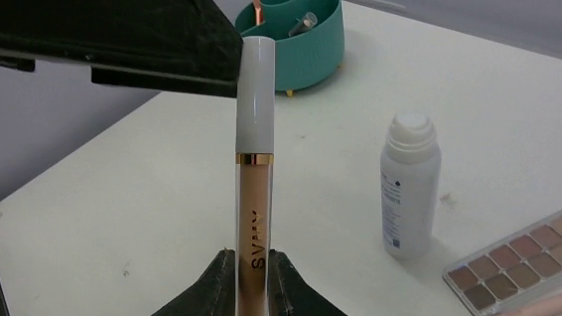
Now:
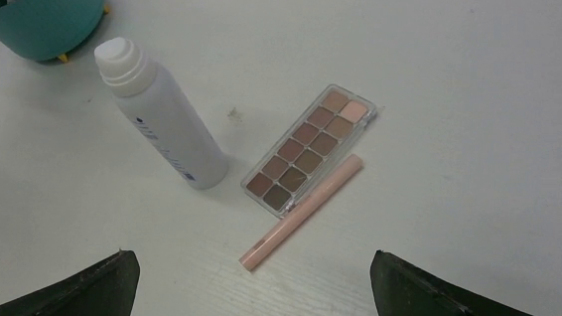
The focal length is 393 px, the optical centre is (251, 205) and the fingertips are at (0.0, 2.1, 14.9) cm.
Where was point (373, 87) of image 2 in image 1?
out of view
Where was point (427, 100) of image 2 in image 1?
out of view
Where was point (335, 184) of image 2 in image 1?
[550, 310]
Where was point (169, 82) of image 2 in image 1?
[438, 162]
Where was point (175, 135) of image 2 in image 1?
[414, 206]
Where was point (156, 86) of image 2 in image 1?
[430, 163]
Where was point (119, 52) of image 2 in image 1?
[419, 125]
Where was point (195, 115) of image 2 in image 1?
[434, 194]
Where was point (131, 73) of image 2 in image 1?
[420, 145]
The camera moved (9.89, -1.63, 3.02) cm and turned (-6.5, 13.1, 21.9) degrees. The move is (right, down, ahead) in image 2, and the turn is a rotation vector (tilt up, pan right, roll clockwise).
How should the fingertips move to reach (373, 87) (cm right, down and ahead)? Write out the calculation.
Same point in image 1: out of view, so can't triangulate
Estimated depth ~ 35.5 cm
Right of the camera = (x - centre x) * depth / focal length = (373 - 251) * 35.5 / 393 = 11.0 cm
Down from the camera = (y - centre y) * depth / focal length = (87 - 205) * 35.5 / 393 = -10.7 cm
From the fingertips = (right, down, depth) - fingertips = (11.0, -10.7, 35.5) - (0.0, 2.1, 14.9) = (11.0, -12.8, 20.6) cm
If I closed now, would that point be between the fingertips? no
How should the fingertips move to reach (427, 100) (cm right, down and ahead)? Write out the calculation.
Same point in image 1: out of view, so can't triangulate
Estimated depth ~ 33.4 cm
Right of the camera ~ 15.1 cm
Down from the camera ~ -9.0 cm
From the fingertips = (right, down, depth) - fingertips = (15.1, -9.0, 33.4) - (0.0, 2.1, 14.9) = (15.1, -11.1, 18.5) cm
If I closed now, would that point be between the fingertips? no
